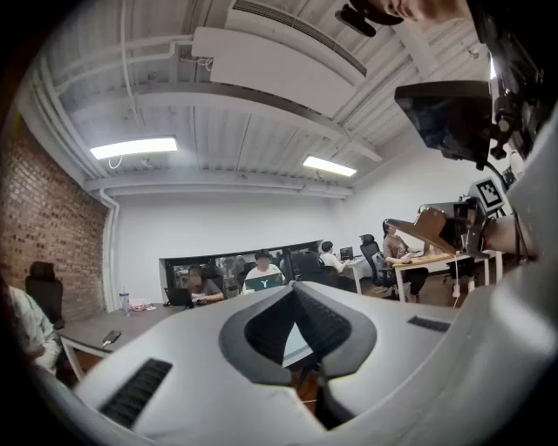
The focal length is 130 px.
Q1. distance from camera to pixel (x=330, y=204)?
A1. 361.3cm

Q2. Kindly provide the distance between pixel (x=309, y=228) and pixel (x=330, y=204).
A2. 114.0cm

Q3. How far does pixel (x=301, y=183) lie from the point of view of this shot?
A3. 241.8cm

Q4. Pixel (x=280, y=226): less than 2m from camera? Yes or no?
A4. No

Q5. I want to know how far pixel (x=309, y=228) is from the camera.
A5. 304.7cm

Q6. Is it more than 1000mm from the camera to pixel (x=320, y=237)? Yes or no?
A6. Yes

